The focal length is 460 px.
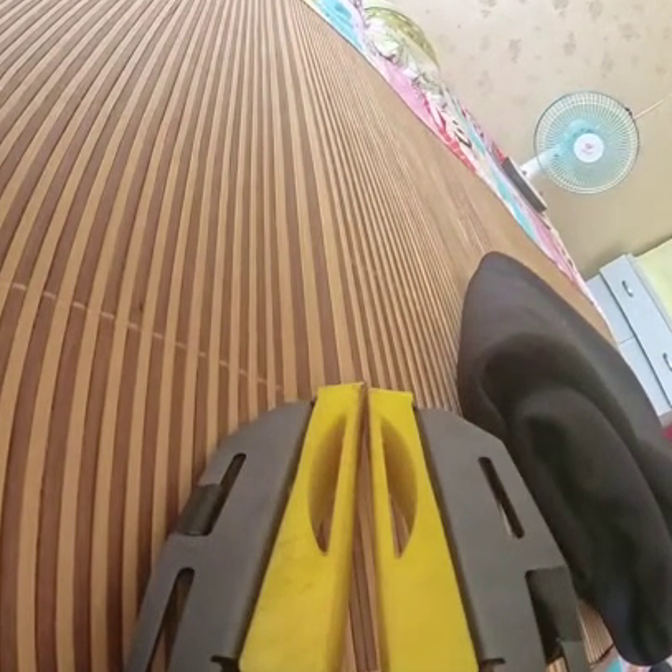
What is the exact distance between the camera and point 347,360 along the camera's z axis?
288 millimetres

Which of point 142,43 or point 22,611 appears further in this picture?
point 142,43

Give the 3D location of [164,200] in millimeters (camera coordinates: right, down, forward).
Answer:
(-94, -75, 244)

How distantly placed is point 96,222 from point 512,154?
2.673m

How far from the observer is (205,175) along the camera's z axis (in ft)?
0.933

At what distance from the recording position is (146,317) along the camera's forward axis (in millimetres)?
196

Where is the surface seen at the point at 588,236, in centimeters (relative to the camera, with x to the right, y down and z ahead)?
(177.5, -75.3, 300.8)

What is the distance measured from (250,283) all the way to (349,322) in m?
0.080

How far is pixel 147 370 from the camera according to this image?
0.182 m

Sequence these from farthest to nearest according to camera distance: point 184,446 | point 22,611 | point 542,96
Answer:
point 542,96 → point 184,446 → point 22,611

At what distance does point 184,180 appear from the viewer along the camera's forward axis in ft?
0.876

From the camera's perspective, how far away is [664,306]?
2.824 m

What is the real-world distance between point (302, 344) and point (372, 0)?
6.200 ft

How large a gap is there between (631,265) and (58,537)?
3777 millimetres

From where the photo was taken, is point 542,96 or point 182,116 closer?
point 182,116

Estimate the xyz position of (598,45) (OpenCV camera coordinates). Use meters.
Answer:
(1.272, -1.525, 1.902)

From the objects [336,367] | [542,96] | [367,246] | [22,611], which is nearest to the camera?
[22,611]

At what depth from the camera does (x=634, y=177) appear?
8.481 ft

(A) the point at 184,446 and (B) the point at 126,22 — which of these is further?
(B) the point at 126,22

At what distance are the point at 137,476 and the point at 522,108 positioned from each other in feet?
8.641

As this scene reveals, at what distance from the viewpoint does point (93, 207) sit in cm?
20.5

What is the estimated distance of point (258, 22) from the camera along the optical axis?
22.10 inches

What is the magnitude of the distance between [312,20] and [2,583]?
102.0 centimetres
